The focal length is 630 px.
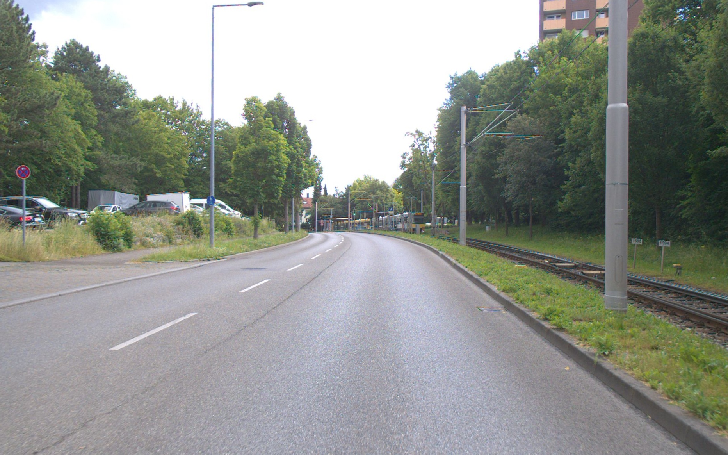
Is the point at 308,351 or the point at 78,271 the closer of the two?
the point at 308,351

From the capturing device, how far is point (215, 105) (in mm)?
27125

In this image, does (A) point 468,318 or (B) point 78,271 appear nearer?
(A) point 468,318

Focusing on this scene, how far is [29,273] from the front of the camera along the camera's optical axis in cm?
1769

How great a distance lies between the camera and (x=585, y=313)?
9252 mm

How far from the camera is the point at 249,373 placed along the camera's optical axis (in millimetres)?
6380

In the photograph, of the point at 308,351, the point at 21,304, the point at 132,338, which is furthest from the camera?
the point at 21,304

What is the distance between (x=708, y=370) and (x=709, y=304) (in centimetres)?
843

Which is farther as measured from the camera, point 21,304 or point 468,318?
point 21,304

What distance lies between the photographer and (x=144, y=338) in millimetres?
8165

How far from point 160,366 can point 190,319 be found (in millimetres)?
3155

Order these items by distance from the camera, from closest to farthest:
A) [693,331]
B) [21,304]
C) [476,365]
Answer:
[476,365]
[693,331]
[21,304]

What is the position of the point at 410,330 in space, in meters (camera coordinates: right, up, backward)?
(0.65, -1.38, -8.90)

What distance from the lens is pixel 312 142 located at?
65.0 metres

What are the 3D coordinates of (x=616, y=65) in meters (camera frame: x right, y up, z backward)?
(3.88, 2.39, -9.68)

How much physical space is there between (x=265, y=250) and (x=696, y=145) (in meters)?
20.8

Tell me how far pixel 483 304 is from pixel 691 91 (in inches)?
790

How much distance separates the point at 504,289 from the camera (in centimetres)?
1274

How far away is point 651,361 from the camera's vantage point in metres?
6.17

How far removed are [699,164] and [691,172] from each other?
2.49 m

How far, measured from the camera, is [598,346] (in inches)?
274

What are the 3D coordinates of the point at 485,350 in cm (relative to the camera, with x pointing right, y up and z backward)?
(145, -141, -757)

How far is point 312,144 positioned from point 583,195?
32.5 m
